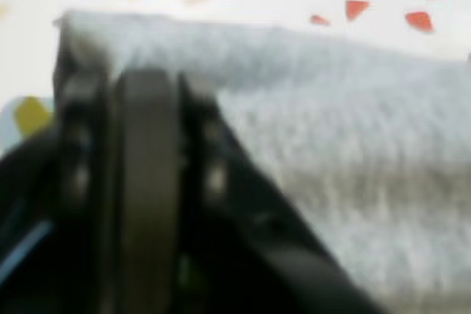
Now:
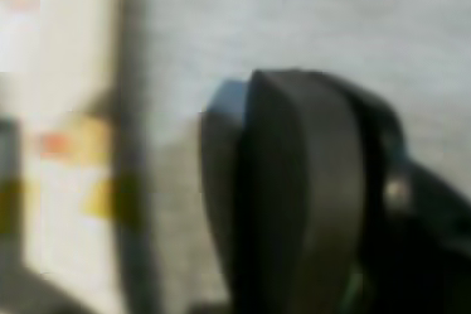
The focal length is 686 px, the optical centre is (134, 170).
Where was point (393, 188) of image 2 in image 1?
on the gripper
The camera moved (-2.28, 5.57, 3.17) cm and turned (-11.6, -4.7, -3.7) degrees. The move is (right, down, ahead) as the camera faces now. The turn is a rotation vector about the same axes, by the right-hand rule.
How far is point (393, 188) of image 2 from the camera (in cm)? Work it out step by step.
Match in image 1: it moves with the camera, so can't triangulate
Depth: about 8.1 cm
